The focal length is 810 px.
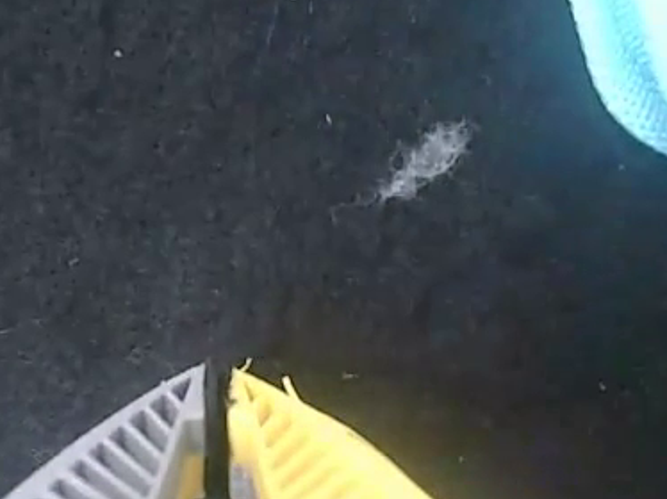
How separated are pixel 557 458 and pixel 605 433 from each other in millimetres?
10

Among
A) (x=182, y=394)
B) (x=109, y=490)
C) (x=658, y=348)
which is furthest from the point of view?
(x=658, y=348)

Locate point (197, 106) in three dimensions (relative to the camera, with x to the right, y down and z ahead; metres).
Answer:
(-0.027, -0.029, 0.163)

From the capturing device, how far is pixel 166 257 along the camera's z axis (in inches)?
6.33

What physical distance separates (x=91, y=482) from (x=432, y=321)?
76 millimetres

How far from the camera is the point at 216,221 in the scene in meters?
0.161

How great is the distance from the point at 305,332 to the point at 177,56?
0.061 m

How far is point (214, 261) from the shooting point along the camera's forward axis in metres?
0.160

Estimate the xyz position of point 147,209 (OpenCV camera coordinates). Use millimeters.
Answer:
(-37, -8, 161)

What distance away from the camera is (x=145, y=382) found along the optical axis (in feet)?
0.522

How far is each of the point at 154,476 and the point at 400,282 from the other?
0.068 m

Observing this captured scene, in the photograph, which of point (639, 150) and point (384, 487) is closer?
point (384, 487)

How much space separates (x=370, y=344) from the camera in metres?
0.158

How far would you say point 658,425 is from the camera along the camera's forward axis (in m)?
0.155

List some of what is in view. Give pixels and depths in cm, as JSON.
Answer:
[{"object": "pouch", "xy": [648, 63], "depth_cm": 14.7}]

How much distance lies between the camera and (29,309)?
0.161 metres

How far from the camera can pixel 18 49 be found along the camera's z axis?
0.536 feet

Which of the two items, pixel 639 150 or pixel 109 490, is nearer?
pixel 109 490
